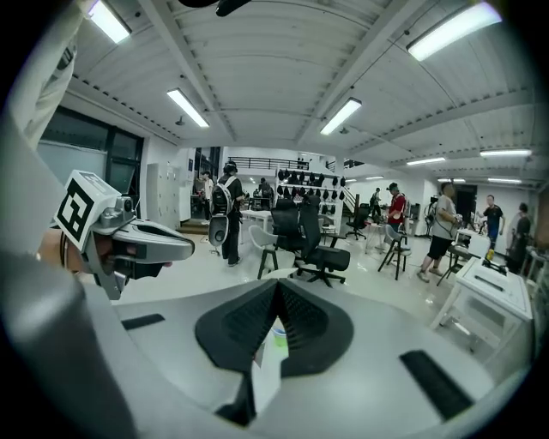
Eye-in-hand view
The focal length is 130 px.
(1) Find the depth of the spot at [354, 232]. Reply in plain English.
Solution: Around 3.73 m.
(2) Say the depth of the spot at [303, 134]. Reply in plain English.
Solution: Roughly 2.84 m from the viewpoint.
(3) What's the z-distance of the spot at [322, 102] from the camera? Reply in plain English.
Solution: 1.70 m from the camera.
(4) The spot at [200, 123] vs the spot at [260, 132], which is nearer the lens? Reply in plain English.
Solution: The spot at [200, 123] sits closer.
(5) How far away does the spot at [363, 151] sit from the point where this was shot? Reply in plain English.
Solution: The depth is 3.21 m.
